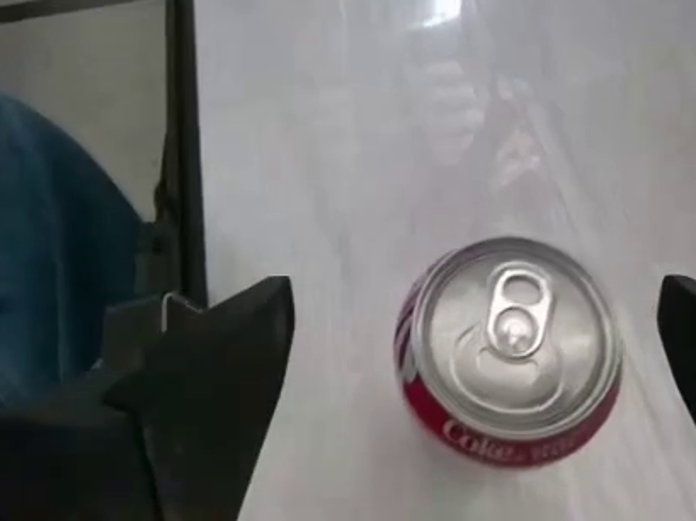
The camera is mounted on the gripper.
- What's the actual width across the can? (in millimetres) Reply in plain English.
- Roughly 61 mm.
- Range to the can? (in millimetres) Reply in plain English.
- Approximately 148 mm.
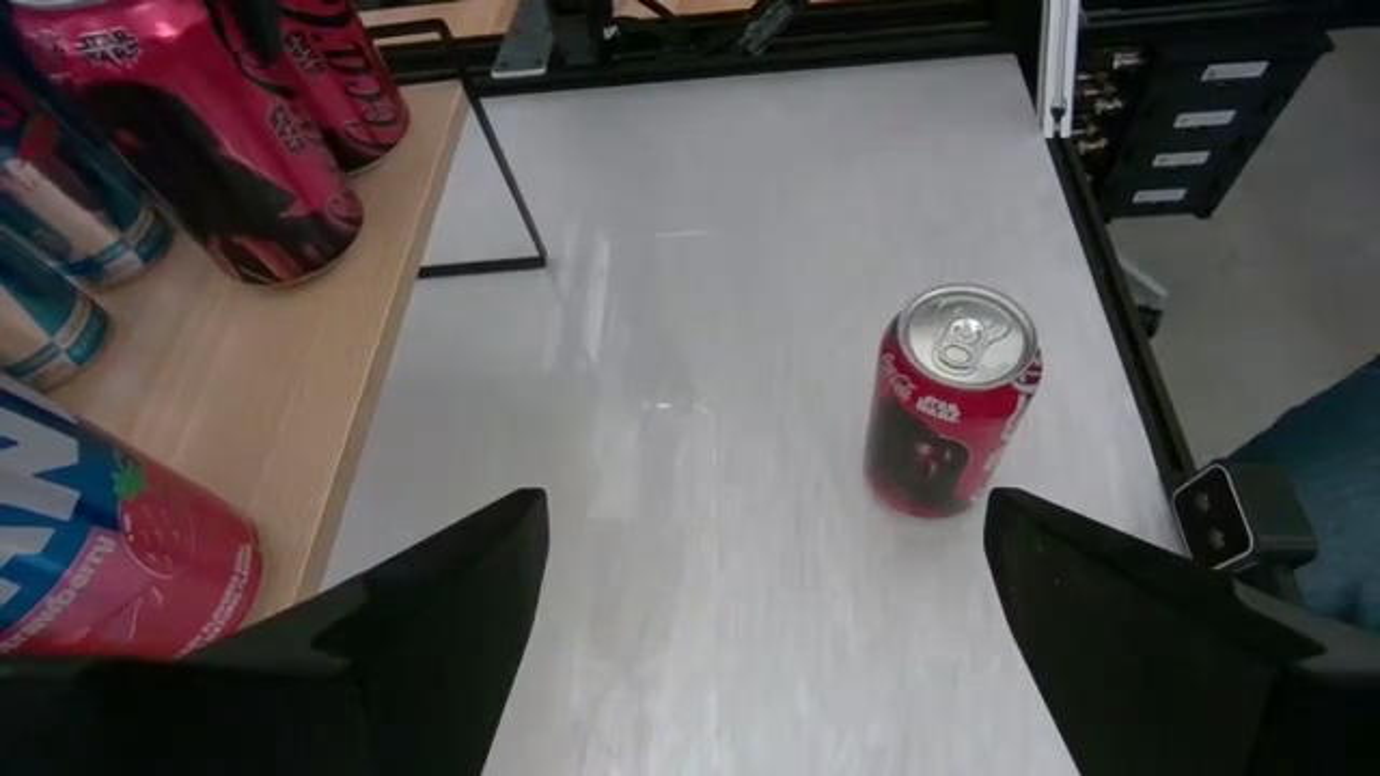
- What's the actual width across the red Coca-Cola can at (960,367)? (in millimetres) Reply in plain English.
- Roughly 60 mm.
- Range to the red Coca-Cola can at (960,367)? (in millimetres) Reply in plain English.
- Approximately 273 mm.
